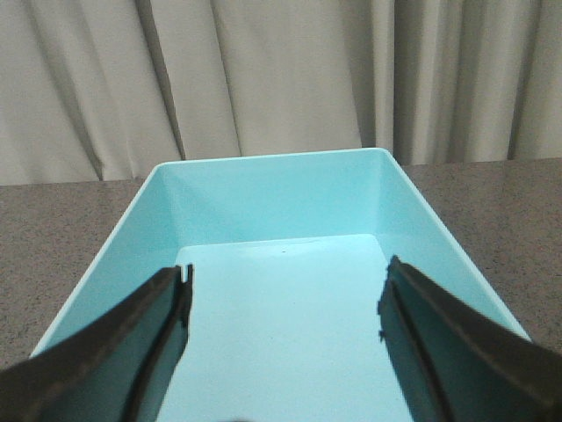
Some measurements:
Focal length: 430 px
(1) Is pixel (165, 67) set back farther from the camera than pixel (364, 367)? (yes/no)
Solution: yes
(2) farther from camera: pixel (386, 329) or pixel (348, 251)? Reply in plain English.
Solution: Farther: pixel (348, 251)
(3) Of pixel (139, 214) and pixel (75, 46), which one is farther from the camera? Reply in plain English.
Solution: Pixel (75, 46), by depth.
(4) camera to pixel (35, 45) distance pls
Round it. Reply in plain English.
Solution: Looks like 23 inches.
